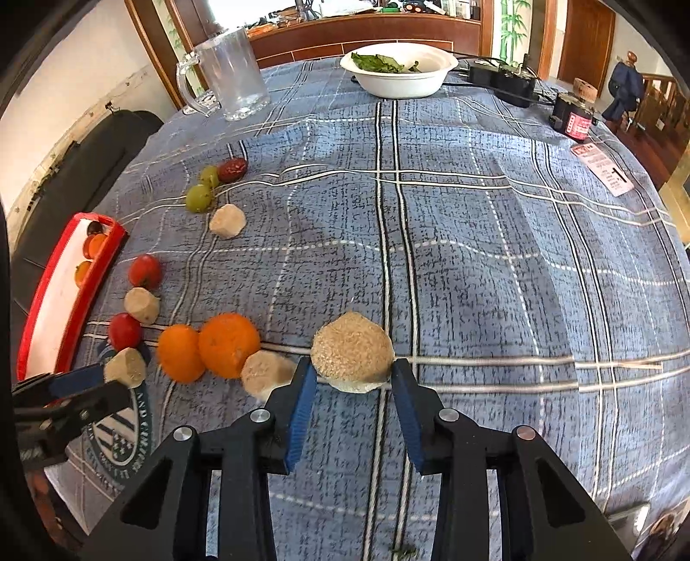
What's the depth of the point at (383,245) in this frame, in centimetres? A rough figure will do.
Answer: 16 centimetres.
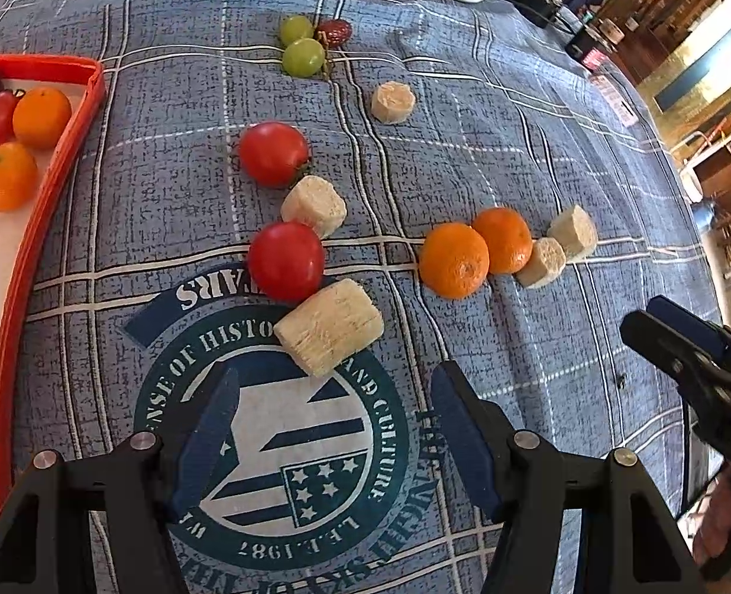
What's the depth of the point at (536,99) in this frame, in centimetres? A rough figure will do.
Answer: 29 centimetres.
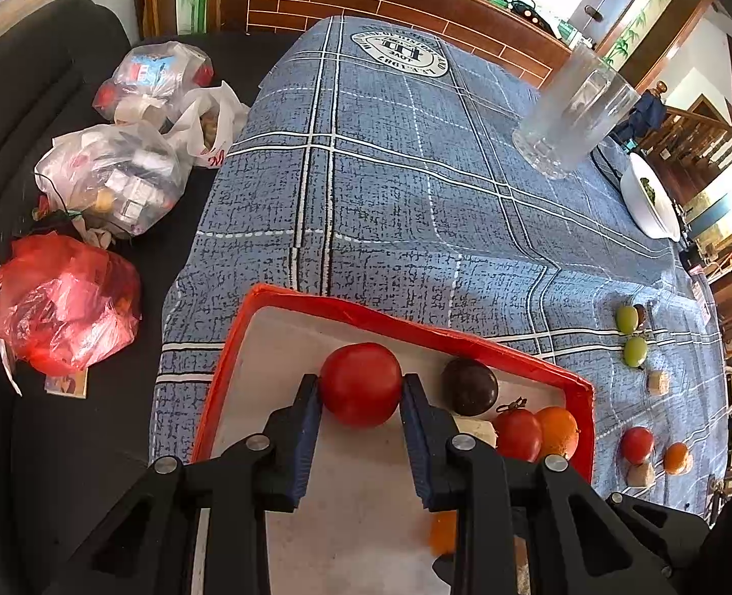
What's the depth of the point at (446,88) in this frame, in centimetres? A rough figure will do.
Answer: 29 centimetres.
